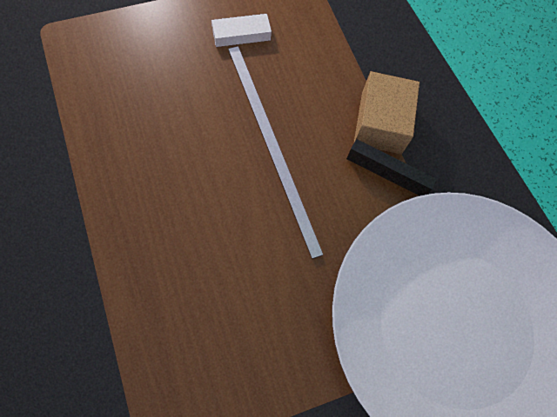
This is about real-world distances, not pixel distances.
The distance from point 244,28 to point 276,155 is 17.0 centimetres.
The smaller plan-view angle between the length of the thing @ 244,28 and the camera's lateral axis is 12 degrees.
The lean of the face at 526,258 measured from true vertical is 63 degrees.
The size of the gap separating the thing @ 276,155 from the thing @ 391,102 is 8.3 centimetres.
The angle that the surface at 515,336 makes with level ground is 0 degrees.
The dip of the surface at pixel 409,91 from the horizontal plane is 0 degrees.
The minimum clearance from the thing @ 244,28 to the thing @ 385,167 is 17.5 centimetres.
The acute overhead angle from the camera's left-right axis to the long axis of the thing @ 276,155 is 70 degrees.
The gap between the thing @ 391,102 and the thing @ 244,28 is 13.1 centimetres.
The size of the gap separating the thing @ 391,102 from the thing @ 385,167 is 0.7 centimetres.
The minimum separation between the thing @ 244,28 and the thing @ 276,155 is 0.7 centimetres.
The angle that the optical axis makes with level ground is 68 degrees.
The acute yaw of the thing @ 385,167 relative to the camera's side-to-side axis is 28 degrees.
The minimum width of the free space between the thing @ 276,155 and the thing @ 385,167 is 6.8 centimetres.
